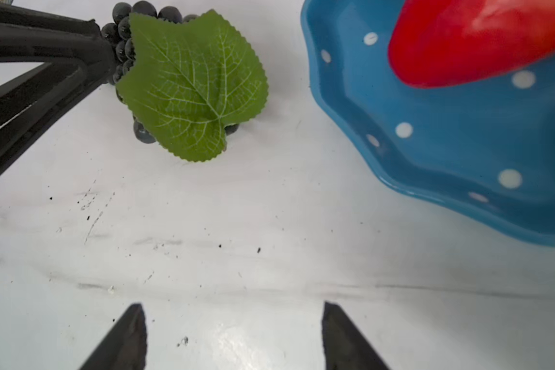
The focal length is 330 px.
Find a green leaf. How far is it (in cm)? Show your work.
Location: (193, 88)
Edges: (139, 120), (233, 26)
Span in pixels = √((233 − 139)² + (120 − 26)²) = 133 px
Real span ≈ 6.2 cm
Depth = focal length × real span / span in pixels = 330 × 6.2 / 133 = 15.4 cm
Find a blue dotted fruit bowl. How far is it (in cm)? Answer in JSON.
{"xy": [471, 146], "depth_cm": 14.1}
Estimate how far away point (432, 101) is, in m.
0.153
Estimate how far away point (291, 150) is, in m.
0.194
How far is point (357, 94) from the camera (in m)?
0.171
